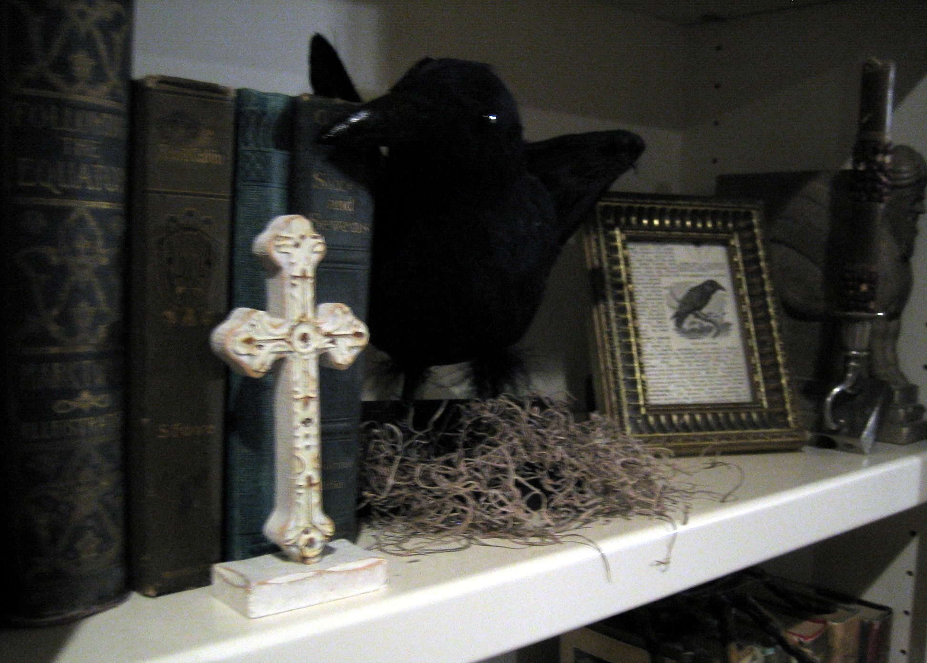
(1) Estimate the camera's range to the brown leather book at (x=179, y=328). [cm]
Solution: 50cm
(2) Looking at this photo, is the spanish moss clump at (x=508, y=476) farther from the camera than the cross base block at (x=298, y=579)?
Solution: yes
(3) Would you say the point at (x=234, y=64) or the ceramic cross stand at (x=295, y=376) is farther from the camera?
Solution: the point at (x=234, y=64)
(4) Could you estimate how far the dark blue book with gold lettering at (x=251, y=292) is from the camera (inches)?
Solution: 20in
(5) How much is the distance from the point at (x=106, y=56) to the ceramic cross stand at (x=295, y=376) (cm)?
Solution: 14cm
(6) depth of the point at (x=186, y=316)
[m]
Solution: 0.50m
